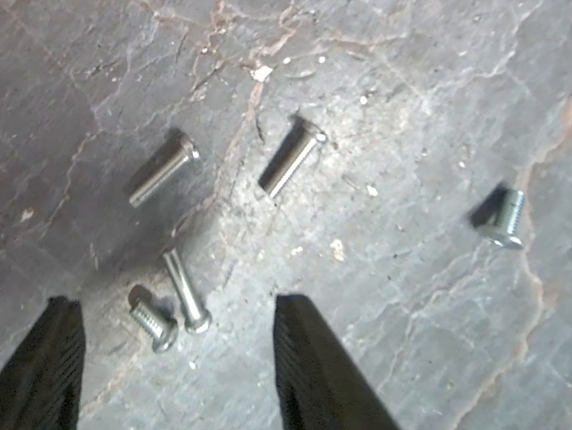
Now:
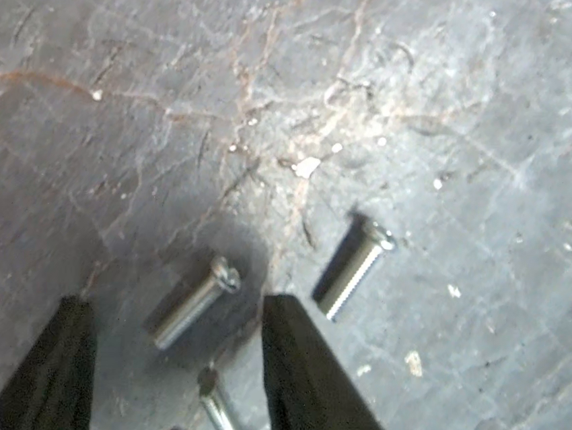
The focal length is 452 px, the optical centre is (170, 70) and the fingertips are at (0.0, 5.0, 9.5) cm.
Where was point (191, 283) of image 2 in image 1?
[162, 158]
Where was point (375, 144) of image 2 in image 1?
[316, 61]
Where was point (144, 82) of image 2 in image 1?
out of view
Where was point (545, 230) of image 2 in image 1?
[444, 148]
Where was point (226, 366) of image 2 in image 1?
[185, 234]
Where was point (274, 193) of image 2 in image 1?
[235, 92]
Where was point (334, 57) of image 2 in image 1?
out of view
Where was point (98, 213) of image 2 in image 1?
[92, 92]
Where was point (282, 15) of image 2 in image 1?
out of view
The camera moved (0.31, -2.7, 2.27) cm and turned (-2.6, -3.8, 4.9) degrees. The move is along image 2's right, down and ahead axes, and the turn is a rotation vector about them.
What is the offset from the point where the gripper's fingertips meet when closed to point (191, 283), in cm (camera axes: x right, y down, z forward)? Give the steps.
In image 1: (162, 158)
Lens distortion: small
With the camera's turn undone = (162, 158) rotated by (2.6, 3.8, -4.9) degrees = (199, 136)
Shift in y = 136 - 283 = -147 px
Pixels from centre = 136 - 70 = 66 px
Depth = (focal length * move down - pixels from centre * move ahead) / shift = (452 * (-2.7) - 66 * 2.27) / (-147) = (-1220.4 - 149.82) / (-147) = -1370.22 / (-147) = 9.3 cm
Right of the camera ≈ 0.4 cm
Down from the camera ≈ 4.1 cm
From the fingertips = (right, down, depth) - fingertips = (0.4, 4.1, 9.3) - (0.0, 5.0, 9.5) = (0.4, -0.9, -0.2) cm
Between the fingers? yes
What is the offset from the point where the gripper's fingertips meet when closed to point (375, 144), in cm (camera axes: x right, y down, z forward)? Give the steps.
In image 1: (316, 61)
Lens distortion: small
With the camera's turn undone = (316, 61) rotated by (2.6, 3.8, -4.9) degrees = (348, 26)
Shift in y = 26 - 144 = -118 px
Pixels from centre = 26 - 70 = -44 px
Depth = (focal length * move down - pixels from centre * move ahead) / shift = (452 * (-2.7) - (-44) * 2.27) / (-118) = (-1220.4 - (-99.88)) / (-118) = -1120.52 / (-118) = 9.5 cm
Right of the camera = (x - centre x) * depth / focal length = (375 - 170) * 9.5 / 452 = 4.3 cm
Down from the camera = (y - centre y) * depth / focal length = (144 - 70) * 9.5 / 452 = 1.6 cm
From the fingertips = (right, down, depth) - fingertips = (4.3, 1.6, 9.5) - (0.0, 5.0, 9.5) = (4.3, -3.4, 0.0) cm
Between the fingers? no
